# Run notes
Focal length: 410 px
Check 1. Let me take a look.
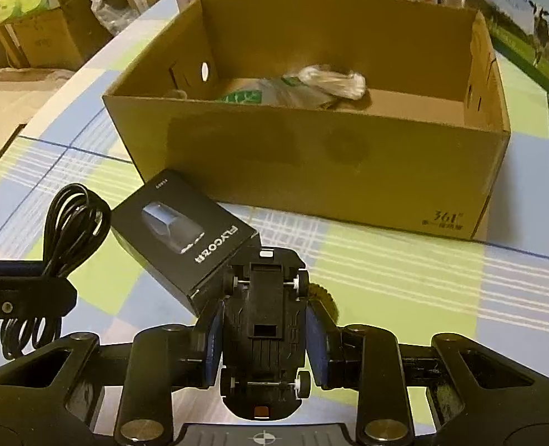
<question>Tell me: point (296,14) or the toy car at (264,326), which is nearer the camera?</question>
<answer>the toy car at (264,326)</answer>
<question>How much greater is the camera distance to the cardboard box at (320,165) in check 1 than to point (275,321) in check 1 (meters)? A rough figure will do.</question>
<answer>0.20 m</answer>
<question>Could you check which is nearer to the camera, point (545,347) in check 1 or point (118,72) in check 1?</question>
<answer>point (545,347) in check 1</answer>
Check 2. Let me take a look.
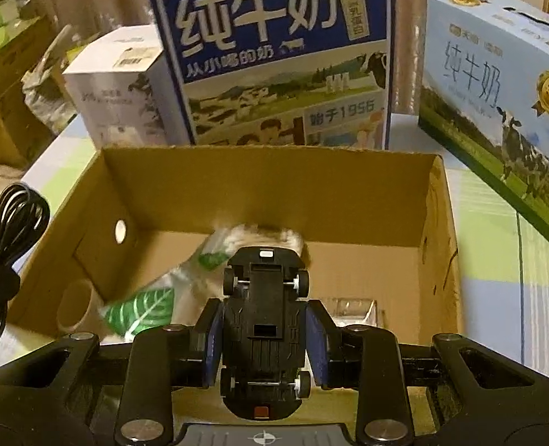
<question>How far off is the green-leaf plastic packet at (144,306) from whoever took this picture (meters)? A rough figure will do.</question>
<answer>0.33 m</answer>
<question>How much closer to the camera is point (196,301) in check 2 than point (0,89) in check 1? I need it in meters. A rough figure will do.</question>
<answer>0.88 m</answer>
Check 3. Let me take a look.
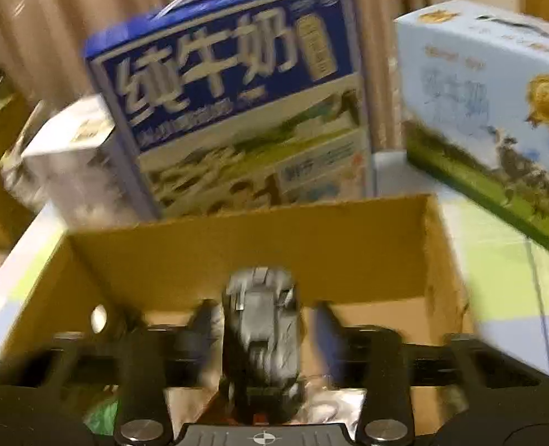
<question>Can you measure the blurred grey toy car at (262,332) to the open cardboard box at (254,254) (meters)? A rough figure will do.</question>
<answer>0.23 m</answer>
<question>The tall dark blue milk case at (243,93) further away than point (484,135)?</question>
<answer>no</answer>
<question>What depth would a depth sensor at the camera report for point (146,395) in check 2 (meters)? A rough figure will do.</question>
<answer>0.07 m</answer>
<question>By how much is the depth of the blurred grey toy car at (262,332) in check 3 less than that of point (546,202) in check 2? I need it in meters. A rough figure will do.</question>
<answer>0.26 m</answer>
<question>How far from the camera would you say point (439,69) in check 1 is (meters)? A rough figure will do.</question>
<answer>0.44 m</answer>
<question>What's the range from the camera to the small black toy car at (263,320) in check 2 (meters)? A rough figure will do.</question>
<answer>0.13 m</answer>
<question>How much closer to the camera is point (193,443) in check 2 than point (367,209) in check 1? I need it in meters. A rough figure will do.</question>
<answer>0.30 m</answer>
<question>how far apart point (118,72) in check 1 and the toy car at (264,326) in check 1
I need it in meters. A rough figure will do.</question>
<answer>0.60 m</answer>
